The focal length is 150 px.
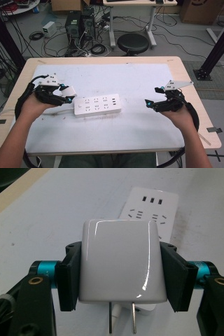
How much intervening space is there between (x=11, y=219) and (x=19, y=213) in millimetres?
21

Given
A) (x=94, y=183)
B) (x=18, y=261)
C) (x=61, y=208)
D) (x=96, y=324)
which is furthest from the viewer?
(x=94, y=183)

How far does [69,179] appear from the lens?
36.7 cm

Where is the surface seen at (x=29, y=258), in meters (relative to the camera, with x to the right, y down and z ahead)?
(-0.142, 0.011, 0.256)

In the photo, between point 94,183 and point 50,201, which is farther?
point 94,183

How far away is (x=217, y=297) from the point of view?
0.205 feet

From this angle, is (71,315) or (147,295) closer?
(147,295)

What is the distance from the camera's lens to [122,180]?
35.5cm

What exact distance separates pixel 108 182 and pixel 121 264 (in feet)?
1.022

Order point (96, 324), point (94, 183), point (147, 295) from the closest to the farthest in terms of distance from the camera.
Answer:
1. point (147, 295)
2. point (96, 324)
3. point (94, 183)

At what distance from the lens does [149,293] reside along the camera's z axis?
8.8 centimetres

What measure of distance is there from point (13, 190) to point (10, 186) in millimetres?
26

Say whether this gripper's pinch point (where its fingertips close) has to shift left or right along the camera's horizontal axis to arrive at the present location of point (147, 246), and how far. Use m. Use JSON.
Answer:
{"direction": "right", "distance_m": 0.017}

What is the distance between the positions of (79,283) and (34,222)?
0.262 m

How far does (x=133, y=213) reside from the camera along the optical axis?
0.257 metres

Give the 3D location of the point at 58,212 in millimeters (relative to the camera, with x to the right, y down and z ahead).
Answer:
(-111, -82, 310)

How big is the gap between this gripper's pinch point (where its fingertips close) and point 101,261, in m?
0.023

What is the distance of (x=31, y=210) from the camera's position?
318mm

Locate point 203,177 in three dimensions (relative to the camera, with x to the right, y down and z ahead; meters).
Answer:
(0.205, -0.167, 0.345)

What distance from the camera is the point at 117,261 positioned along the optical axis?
93 millimetres

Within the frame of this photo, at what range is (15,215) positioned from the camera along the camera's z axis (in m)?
0.313

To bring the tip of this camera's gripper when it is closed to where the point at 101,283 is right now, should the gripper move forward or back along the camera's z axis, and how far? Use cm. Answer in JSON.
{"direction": "back", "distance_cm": 2.4}

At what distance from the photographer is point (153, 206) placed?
10.40 inches

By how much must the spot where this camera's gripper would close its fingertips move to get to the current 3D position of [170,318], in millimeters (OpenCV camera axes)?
(71, 78, 85)

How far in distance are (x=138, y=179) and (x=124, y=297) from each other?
13.09 inches

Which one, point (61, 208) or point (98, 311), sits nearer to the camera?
point (98, 311)
